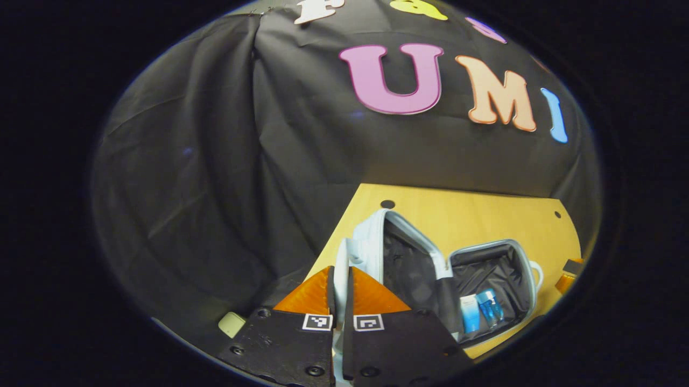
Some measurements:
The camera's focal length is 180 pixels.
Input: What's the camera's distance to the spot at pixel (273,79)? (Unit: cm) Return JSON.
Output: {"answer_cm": 46.5}
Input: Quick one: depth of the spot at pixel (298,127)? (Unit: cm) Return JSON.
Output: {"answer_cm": 58.9}
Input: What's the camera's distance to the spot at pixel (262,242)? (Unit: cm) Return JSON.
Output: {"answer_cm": 67.0}
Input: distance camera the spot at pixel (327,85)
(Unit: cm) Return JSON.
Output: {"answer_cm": 45.6}
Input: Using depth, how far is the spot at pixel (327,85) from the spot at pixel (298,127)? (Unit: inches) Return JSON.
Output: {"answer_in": 8.4}
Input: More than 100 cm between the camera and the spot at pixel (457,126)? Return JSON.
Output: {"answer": false}
